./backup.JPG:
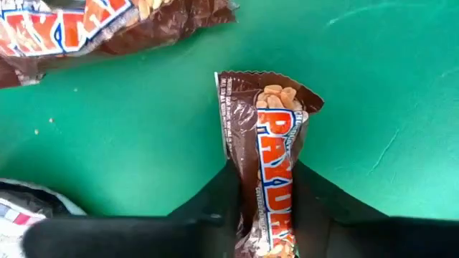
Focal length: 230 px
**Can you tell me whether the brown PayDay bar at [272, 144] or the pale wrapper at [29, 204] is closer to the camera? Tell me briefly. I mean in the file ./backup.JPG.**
The brown PayDay bar is closer.

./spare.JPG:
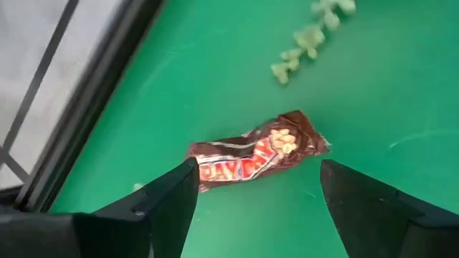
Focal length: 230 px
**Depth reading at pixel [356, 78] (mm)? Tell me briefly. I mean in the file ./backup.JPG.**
Somewhere near 90 millimeters.

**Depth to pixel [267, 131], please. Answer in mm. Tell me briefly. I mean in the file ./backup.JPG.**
That's 80 millimeters.

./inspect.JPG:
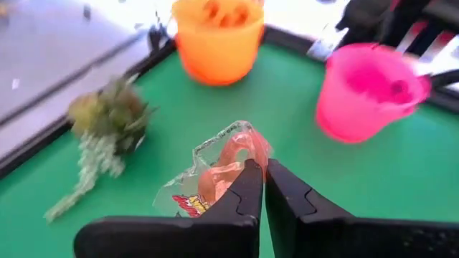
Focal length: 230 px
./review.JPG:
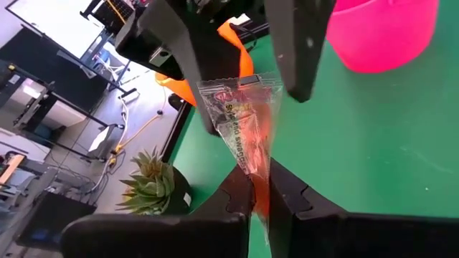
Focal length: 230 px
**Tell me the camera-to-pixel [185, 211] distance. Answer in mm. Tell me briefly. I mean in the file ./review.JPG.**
The camera is 375 millimeters from pixel [185, 211].

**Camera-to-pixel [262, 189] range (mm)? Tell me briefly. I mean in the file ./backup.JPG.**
It's 83 millimeters away.

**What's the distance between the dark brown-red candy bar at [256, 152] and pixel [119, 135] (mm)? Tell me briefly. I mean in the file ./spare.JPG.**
Roughly 125 millimeters in a straight line.

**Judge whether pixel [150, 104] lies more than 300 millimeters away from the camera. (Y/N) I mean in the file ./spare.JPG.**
N

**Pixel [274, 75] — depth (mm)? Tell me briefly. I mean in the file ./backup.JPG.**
Its depth is about 84 millimeters.

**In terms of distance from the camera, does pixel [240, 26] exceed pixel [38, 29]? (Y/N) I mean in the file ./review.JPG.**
N

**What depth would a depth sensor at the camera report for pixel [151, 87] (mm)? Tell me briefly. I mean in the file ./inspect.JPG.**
Estimated at 469 millimeters.

